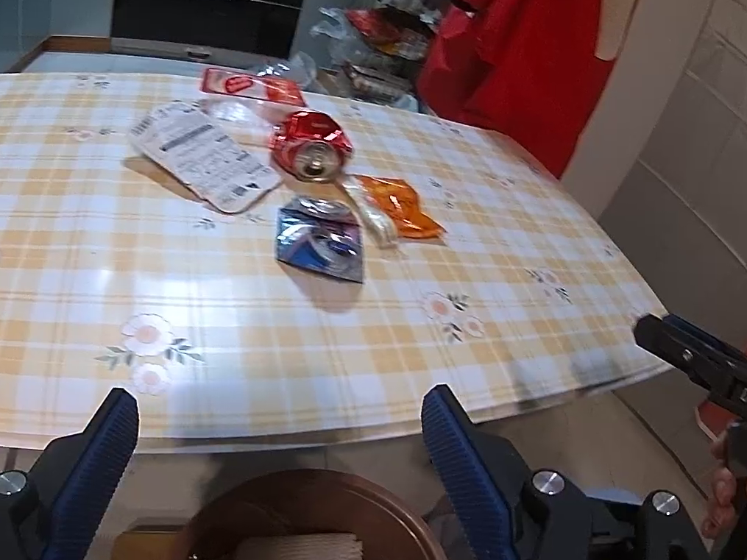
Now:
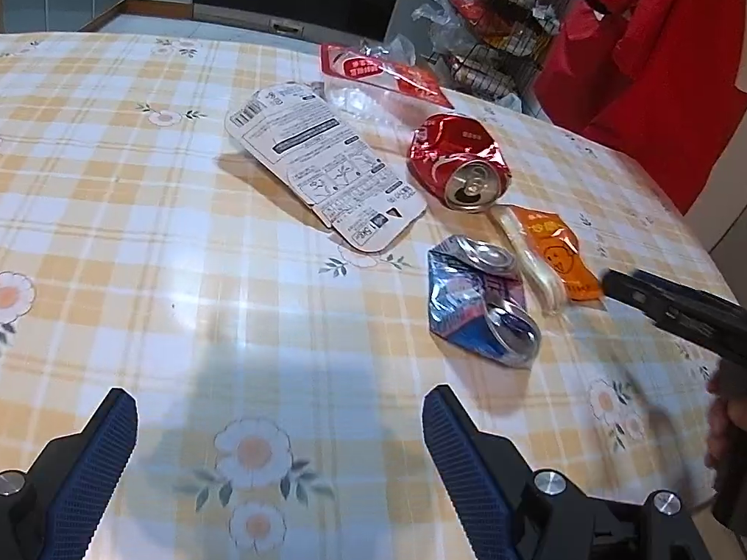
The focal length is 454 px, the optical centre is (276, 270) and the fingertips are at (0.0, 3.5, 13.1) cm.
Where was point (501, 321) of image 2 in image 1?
[327, 246]
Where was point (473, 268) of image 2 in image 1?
[312, 217]
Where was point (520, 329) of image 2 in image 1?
[342, 249]
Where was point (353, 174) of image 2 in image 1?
[222, 162]
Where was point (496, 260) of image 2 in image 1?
[331, 210]
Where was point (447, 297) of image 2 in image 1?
[288, 236]
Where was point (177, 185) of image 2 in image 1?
[94, 180]
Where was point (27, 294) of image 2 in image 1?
out of view
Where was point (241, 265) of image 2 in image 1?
[139, 226]
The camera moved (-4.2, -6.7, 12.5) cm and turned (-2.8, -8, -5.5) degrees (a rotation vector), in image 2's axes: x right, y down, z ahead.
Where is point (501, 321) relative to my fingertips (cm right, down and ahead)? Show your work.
Match in image 1: (327, 246)
Lens distortion: too large to triangulate
Estimated depth ≈ 26.0 cm
Right of the camera ≈ 14.2 cm
Down from the camera ≈ 3.2 cm
From the fingertips = (right, down, depth) - fingertips = (14.2, 3.2, 26.0) - (0.0, 3.5, 13.1) = (14.2, -0.3, 12.9) cm
If I closed now, would that point be between the fingertips? no
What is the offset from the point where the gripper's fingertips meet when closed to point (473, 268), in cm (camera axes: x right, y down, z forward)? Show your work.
Match in image 1: (312, 217)
Lens distortion: too large to triangulate
Estimated depth ≈ 31.8 cm
Right of the camera ≈ 14.8 cm
Down from the camera ≈ -0.1 cm
From the fingertips = (right, down, depth) - fingertips = (14.8, -0.1, 31.8) - (0.0, 3.5, 13.1) = (14.8, -3.6, 18.7) cm
If I closed now, would that point be between the fingertips? no
